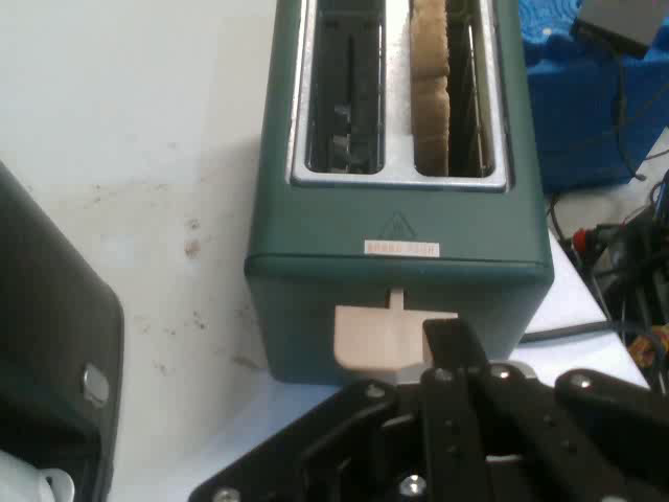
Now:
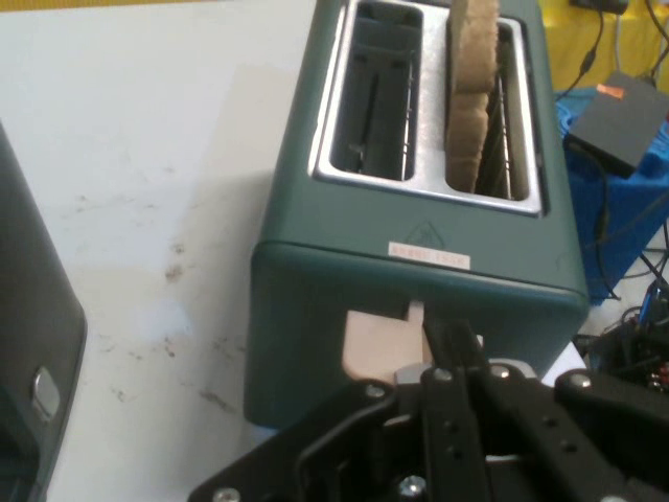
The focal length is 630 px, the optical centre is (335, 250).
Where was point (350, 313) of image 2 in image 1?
[337, 308]
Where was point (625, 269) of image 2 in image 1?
[648, 148]
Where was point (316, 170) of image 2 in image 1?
[292, 176]
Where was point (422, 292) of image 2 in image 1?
[399, 282]
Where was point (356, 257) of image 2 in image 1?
[336, 259]
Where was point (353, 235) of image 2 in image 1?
[332, 238]
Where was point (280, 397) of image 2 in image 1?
[298, 364]
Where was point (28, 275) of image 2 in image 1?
[59, 292]
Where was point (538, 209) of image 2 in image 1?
[505, 182]
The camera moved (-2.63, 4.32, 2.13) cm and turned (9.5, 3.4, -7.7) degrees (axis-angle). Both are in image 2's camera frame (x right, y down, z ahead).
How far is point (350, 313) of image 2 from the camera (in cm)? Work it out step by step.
Match in image 1: (337, 308)
Lens distortion: small
Without the rotation = (337, 308) rotated by (-9.5, -3.4, 7.7) degrees = (284, 413)
Parallax in y = 413 - 313 = 100 px
Pixels from centre = 413 - 250 = 163 px
Depth = (focal length · move down - pixels from centre · move ahead) / parallax = (630 · 4.32 - 163 · 2.13) / 100 = (2721.6 - 347.19) / 100 = 2374.41 / 100 = 23.7 cm
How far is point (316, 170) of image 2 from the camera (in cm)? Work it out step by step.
Match in image 1: (292, 176)
Lens distortion: small
Without the rotation = (292, 176) rotated by (-9.5, -3.4, 7.7) degrees = (258, 273)
Parallax in y = 273 - 170 = 103 px
Pixels from centre = 273 - 250 = 23 px
Depth = (focal length · move down - pixels from centre · move ahead) / parallax = (630 · 4.32 - 23 · 2.13) / 103 = (2721.6 - 48.99) / 103 = 2672.61 / 103 = 25.9 cm
